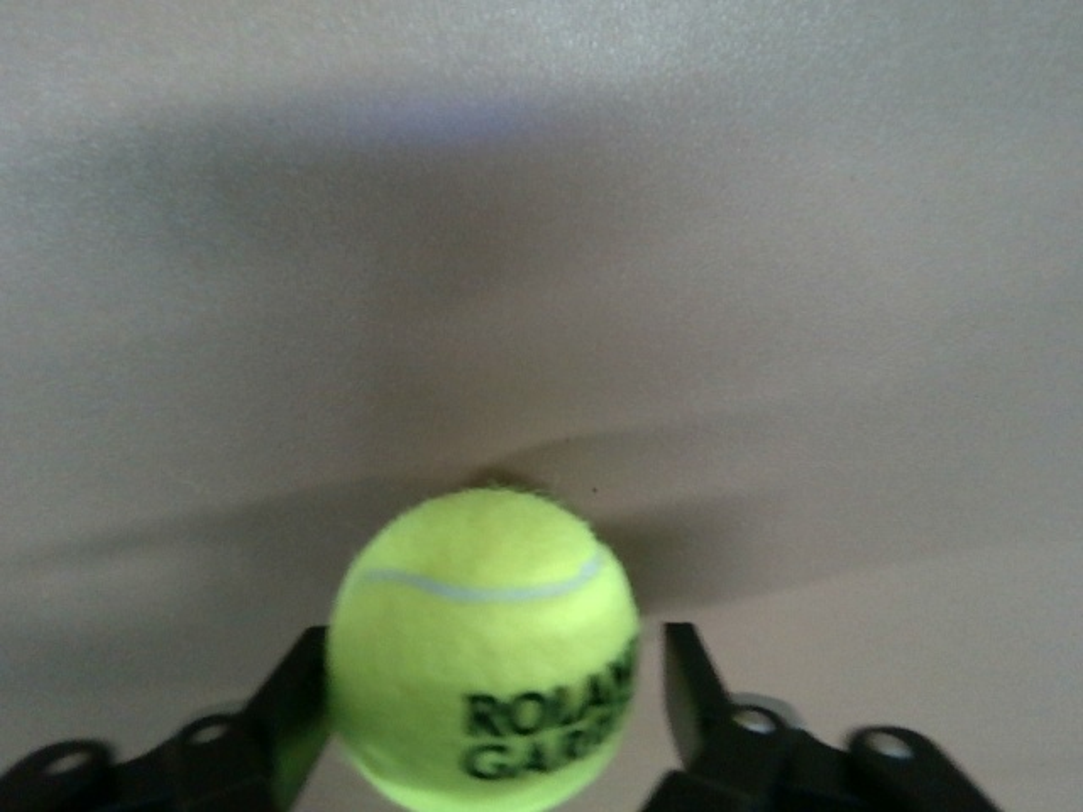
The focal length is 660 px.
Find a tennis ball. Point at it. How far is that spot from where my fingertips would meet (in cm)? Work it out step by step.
Where the fingertips would meet: at (502, 647), depth ≈ 16.4 cm
Tennis ball: at (483, 630), depth ≈ 11.6 cm
Ahead = object depth - fingertip depth = 11.6 - 16.4 = -4.8 cm
Right of the fingertips ≈ 0.0 cm
Down from the fingertips ≈ -2.0 cm
Distance = √(ahead² + right² + down²) = √((-4.8)² + 0.0² + (-2.0)²) = 5.2 cm
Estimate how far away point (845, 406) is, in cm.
15.8
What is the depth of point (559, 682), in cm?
11.8
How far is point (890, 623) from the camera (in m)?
0.188
